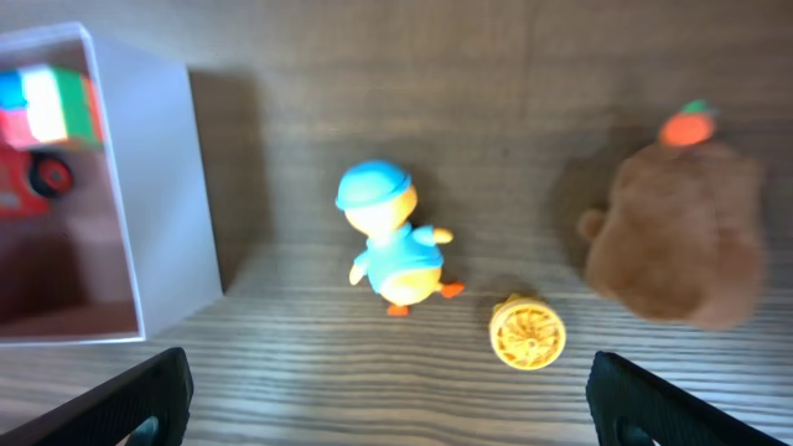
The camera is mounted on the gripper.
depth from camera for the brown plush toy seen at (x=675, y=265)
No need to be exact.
Somewhere near 21 centimetres.
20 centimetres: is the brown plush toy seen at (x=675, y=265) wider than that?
No
